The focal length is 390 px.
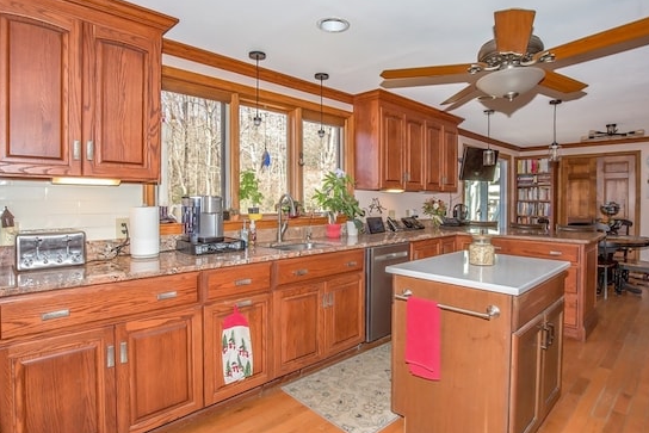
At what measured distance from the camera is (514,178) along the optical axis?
24.0 feet

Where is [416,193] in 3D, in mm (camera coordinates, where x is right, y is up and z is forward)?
(1158, 286, 4863)

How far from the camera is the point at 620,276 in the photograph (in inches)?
207

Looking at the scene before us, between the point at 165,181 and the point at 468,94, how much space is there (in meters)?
2.20

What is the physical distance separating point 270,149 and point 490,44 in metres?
2.06

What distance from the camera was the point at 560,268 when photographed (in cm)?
207

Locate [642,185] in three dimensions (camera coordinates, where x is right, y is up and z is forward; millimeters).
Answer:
(5185, 508, 6210)

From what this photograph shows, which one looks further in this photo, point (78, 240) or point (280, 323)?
point (280, 323)

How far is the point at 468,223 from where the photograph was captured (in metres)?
5.18

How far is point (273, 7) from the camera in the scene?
2.17 m

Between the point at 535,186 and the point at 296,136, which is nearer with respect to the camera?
the point at 296,136

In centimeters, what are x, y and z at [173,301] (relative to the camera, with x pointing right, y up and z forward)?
(-80, -45, 214)

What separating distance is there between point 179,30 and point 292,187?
1625mm

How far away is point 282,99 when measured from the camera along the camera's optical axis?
3.47 m

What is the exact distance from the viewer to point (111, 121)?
2214 mm

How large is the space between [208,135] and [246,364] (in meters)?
1.73

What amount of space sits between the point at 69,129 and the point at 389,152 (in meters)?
2.77

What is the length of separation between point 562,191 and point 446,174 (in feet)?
11.9

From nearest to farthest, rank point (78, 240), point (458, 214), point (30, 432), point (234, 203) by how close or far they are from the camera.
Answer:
point (30, 432) → point (78, 240) → point (234, 203) → point (458, 214)

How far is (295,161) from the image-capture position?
3.68 metres

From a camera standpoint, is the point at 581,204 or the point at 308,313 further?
the point at 581,204

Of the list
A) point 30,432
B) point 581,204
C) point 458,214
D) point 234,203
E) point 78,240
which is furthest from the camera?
point 581,204

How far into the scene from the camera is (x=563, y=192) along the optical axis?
7.02 m
